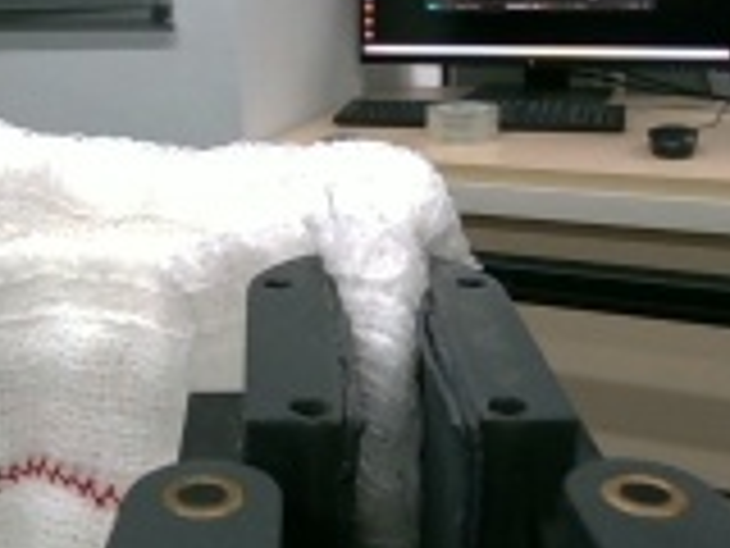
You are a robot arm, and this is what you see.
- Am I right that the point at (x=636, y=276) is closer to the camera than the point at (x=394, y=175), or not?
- Nope.
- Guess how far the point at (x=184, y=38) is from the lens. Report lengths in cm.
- 137.6 cm.
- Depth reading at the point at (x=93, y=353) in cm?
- 11.9 cm.
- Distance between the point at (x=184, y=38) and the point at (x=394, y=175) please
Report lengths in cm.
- 130.9 cm.
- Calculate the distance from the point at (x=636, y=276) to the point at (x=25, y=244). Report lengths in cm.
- 86.5 cm.
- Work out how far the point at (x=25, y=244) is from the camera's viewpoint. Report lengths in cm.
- 12.9 cm.
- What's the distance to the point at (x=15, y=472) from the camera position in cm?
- 11.8 cm.
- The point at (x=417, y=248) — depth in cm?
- 12.0 cm.
